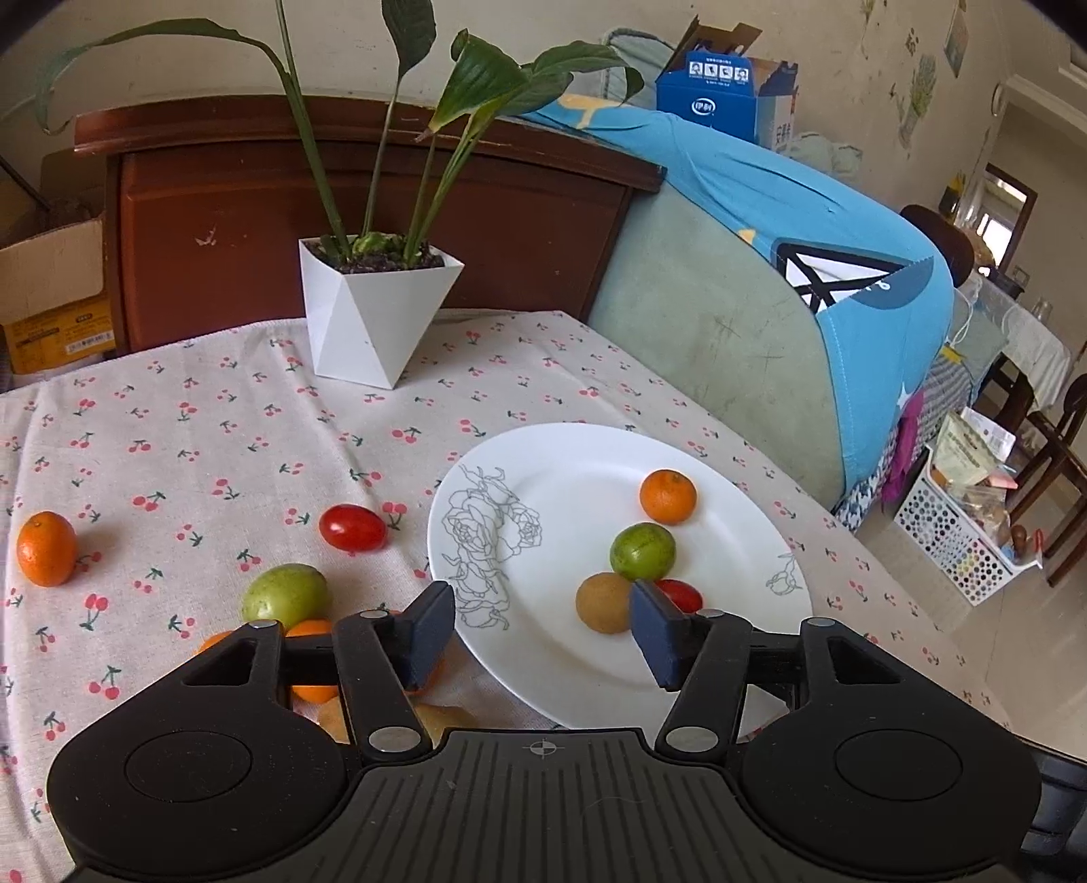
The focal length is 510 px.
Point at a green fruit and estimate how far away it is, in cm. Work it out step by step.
Position in the image: (643, 551)
Edges: (609, 551), (676, 551)
Size in the image = 676 − 609 = 67 px
Actual size ≈ 3.1 cm
Depth = focal length × actual size / size in the image = 510 × 3.1 / 67 = 23.6 cm
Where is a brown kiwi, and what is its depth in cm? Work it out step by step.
Position in the image: (603, 602)
Edges: (601, 633), (604, 572)
Size in the image = √((604 − 601)² + (633 − 572)²) = 61 px
Actual size ≈ 2.6 cm
Depth = focal length × actual size / size in the image = 510 × 2.6 / 61 = 21.7 cm
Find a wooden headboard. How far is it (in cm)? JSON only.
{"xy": [354, 204], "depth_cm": 30.1}
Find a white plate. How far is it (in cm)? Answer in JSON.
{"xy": [585, 469], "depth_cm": 29.6}
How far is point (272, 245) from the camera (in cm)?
28.6
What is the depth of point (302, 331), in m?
0.336
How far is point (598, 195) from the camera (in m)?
0.422
